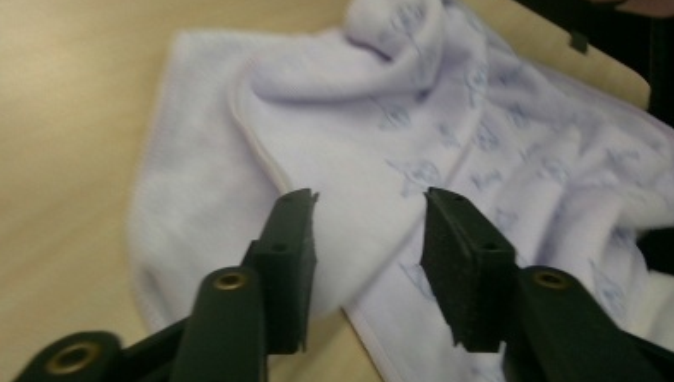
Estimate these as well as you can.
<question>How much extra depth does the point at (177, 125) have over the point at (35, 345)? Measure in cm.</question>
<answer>7.0</answer>
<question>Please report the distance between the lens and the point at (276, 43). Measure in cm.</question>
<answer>24.2</answer>
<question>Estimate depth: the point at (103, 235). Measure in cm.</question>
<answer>14.8</answer>
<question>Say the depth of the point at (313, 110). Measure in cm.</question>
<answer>21.8</answer>
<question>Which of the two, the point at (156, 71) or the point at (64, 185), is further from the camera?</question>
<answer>point at (156, 71)</answer>
